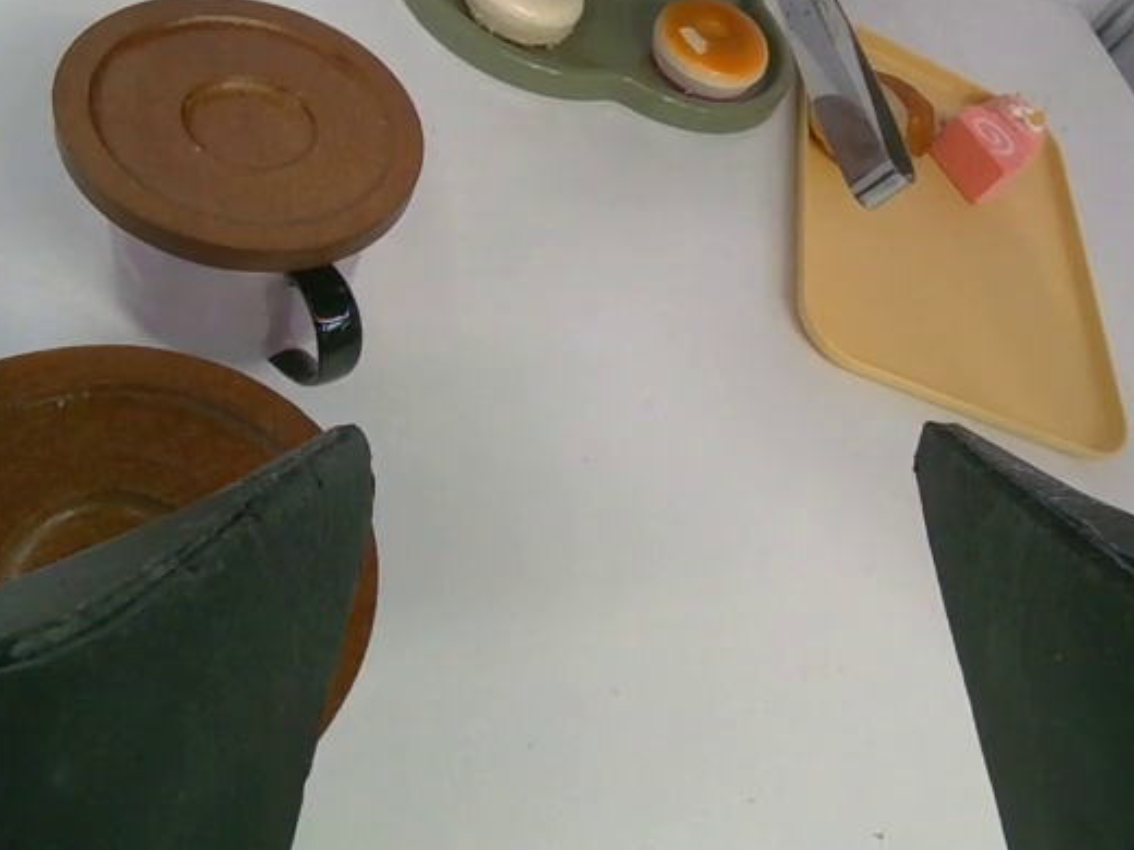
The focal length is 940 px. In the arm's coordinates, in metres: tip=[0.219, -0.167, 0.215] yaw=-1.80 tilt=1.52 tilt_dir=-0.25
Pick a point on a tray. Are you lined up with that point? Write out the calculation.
Tray: pixel (947, 301)
Spot straight below the gripper: (379, 744)
Offset right in the picture ≈ 0.288 m
Offset up in the picture ≈ 0.274 m
Picture right, in the arm's axes = (cos(yaw), sin(yaw)) = (cos(-1.80), sin(-1.80)) = (-0.227, -0.974)
Picture up, in the arm's axes = (-sin(yaw), cos(yaw)) = (0.974, -0.227)
Move = offset right × picture right + offset up × picture up = 0.288 × (-0.227, -0.974) + 0.274 × (0.974, -0.227) = (0.202, -0.343) m
Goal = tip + move = (0.219, -0.167) + (0.202, -0.343) = (0.421, -0.510) m
Length of the move = √(0.202² + (-0.343)²) = 0.398 m
Lined up (within 0.02 m)? 0.398 ≥ 0.02, so no
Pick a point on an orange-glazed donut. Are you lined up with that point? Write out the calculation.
Orange-glazed donut: pixel (709, 49)
Spot straight below the gripper: (379, 744)
Offset right in the picture ≈ 0.117 m
Offset up in the picture ≈ 0.382 m
Picture right, in the arm's axes = (cos(yaw), sin(yaw)) = (cos(-1.80), sin(-1.80)) = (-0.227, -0.974)
Picture up, in the arm's axes = (-sin(yaw), cos(yaw)) = (0.974, -0.227)
Move = offset right × picture right + offset up × picture up = 0.117 × (-0.227, -0.974) + 0.382 × (0.974, -0.227) = (0.346, -0.201) m
Goal = tip + move = (0.219, -0.167) + (0.346, -0.201) = (0.565, -0.368) m
Length of the move = √(0.346² + (-0.201)²) = 0.400 m
Lined up (within 0.02 m)? 0.400 ≥ 0.02, so no
